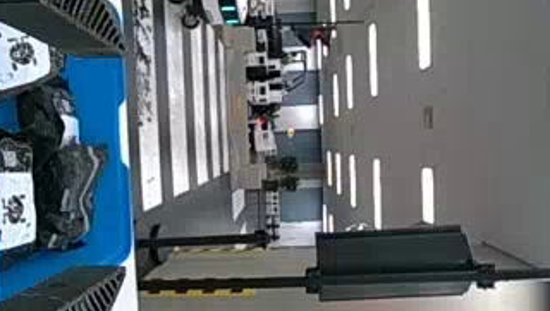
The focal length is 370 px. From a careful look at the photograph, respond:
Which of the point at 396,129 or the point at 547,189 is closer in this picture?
the point at 547,189

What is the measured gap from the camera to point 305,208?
9514mm

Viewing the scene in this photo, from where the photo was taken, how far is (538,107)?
2.632 metres

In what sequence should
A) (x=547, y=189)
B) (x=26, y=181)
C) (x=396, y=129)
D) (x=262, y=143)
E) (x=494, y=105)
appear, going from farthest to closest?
1. (x=262, y=143)
2. (x=396, y=129)
3. (x=494, y=105)
4. (x=547, y=189)
5. (x=26, y=181)

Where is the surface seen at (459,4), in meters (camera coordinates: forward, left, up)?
(3.710, -1.803, 1.483)

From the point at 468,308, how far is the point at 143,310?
218.6cm

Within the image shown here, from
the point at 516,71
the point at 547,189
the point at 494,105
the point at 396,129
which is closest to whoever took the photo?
the point at 547,189

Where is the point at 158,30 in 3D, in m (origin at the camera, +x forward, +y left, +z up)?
(3.136, 0.990, 1.067)

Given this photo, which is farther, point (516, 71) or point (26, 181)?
point (516, 71)

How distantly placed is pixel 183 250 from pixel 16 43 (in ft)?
10.573

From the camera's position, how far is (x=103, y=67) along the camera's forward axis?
455mm

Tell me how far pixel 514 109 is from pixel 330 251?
2084mm

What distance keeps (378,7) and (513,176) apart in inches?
164.88

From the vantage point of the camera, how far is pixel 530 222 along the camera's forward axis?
2715 mm

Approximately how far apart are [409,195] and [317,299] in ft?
9.775

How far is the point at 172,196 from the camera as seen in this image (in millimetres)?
3328

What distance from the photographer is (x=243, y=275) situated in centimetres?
258.5

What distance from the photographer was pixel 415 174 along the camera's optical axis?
4.841 m

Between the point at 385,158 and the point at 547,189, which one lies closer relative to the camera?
the point at 547,189

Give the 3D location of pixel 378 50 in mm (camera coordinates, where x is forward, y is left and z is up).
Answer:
(6281, -1721, 1748)

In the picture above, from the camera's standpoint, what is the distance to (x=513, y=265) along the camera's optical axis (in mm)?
2745

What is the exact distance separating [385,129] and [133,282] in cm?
578.9

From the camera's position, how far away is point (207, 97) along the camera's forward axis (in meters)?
4.962
